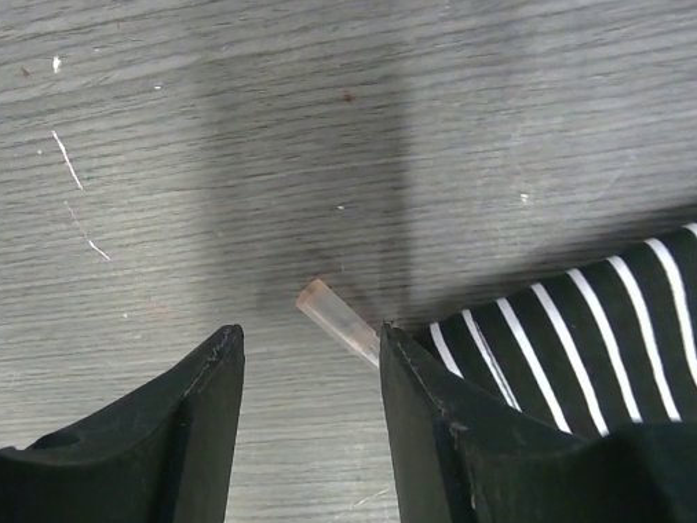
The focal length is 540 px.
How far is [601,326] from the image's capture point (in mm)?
139

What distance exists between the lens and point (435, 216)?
5.77 inches

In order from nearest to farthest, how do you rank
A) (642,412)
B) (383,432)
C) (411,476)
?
(411,476) < (642,412) < (383,432)

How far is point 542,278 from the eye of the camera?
0.501 feet

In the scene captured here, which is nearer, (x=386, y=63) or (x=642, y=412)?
(x=386, y=63)

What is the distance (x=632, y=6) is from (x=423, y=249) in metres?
0.074

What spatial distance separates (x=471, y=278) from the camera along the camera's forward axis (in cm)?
15.3

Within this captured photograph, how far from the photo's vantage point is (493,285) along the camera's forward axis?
6.07 inches

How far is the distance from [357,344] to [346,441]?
0.127ft

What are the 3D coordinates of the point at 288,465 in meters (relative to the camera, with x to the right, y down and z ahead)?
(-0.021, 0.071, 0.184)

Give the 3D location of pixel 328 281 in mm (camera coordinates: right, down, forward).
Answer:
(-6, 6, 155)

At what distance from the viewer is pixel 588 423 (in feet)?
0.506

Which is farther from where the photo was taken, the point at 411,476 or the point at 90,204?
the point at 90,204

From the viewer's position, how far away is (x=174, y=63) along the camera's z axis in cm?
13.2

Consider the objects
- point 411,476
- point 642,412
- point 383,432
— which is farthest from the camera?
point 383,432

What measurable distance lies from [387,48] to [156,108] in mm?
60

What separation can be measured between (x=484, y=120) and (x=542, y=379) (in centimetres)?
6.9

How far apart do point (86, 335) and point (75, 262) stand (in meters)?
0.025

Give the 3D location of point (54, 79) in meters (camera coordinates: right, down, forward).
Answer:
(-0.076, -0.047, 0.134)

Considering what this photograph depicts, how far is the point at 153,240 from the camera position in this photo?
0.152m

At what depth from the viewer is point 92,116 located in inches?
5.43

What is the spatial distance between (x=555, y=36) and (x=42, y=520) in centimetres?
13.4

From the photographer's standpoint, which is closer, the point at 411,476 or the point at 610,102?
the point at 411,476
